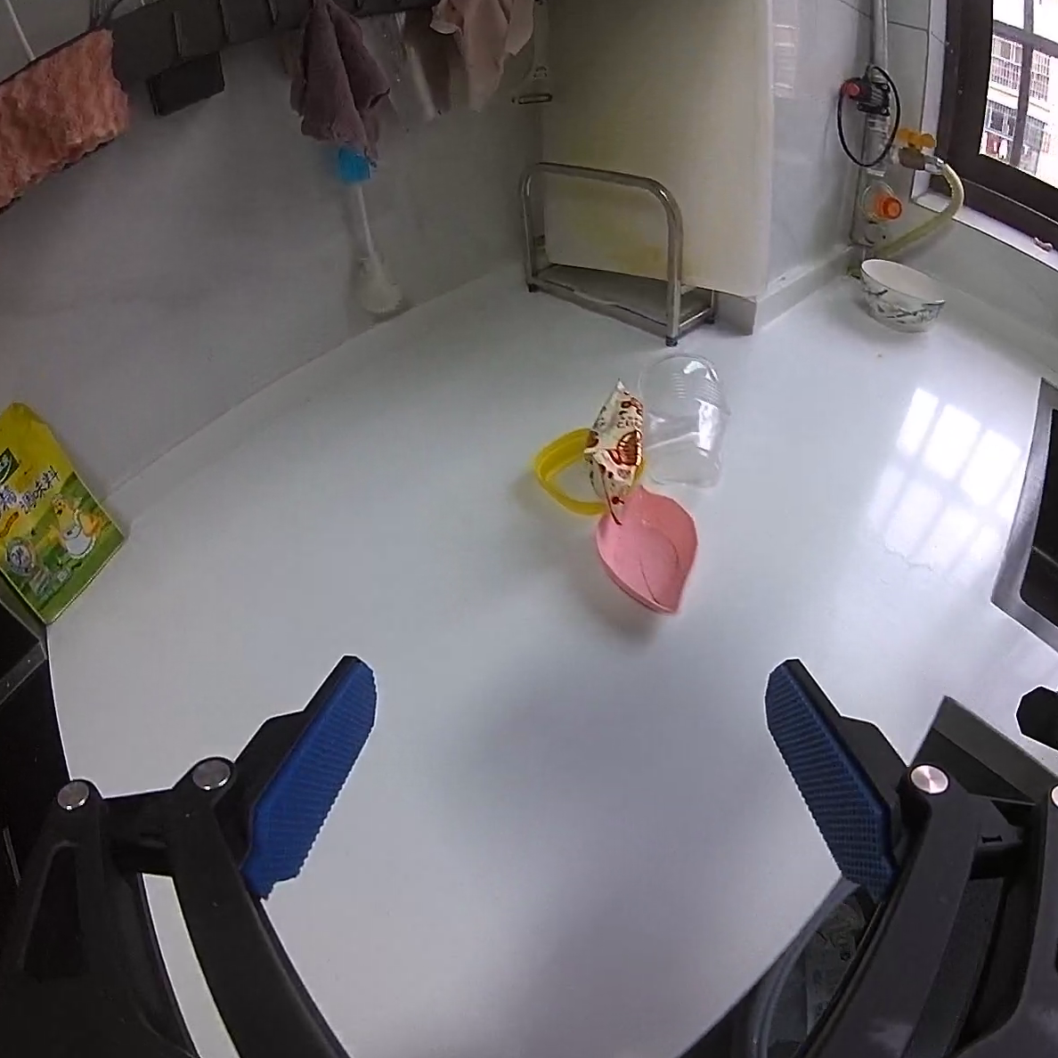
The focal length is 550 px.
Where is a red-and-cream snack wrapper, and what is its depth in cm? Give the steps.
Location: (614, 443)
Endpoints: (587, 446), (641, 457)
Apparent size = √((641 - 587)² + (457 - 446)²) = 55 px
Real size ≈ 3.7 cm
Depth = focal length · real size / apparent size = 550 · 3.7 / 55 = 37.0 cm
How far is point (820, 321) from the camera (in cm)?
56.8
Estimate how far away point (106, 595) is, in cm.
34.7
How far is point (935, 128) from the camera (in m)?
0.512
